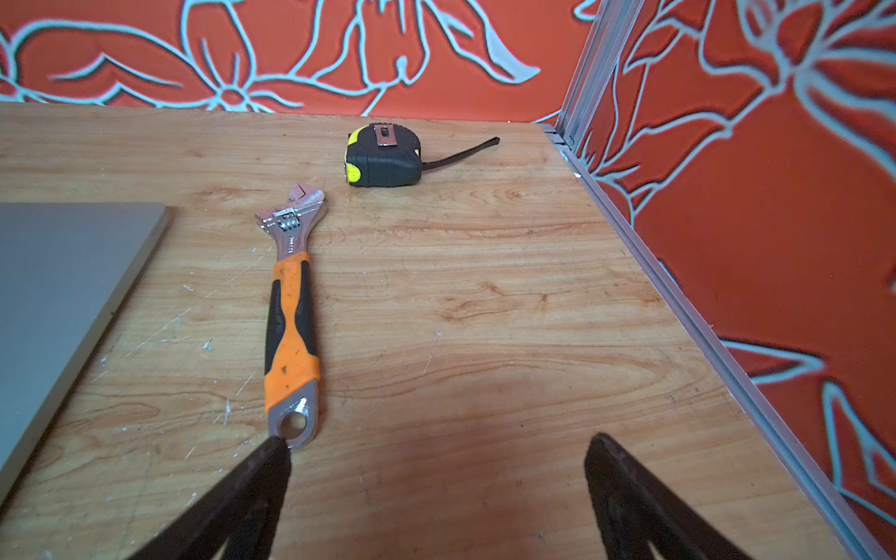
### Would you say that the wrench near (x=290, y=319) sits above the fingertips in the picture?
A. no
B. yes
B.

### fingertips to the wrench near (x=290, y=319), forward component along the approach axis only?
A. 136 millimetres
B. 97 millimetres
B.

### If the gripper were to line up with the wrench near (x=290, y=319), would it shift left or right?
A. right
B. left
B.

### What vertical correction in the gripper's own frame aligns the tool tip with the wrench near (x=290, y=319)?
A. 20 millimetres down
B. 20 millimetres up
A.

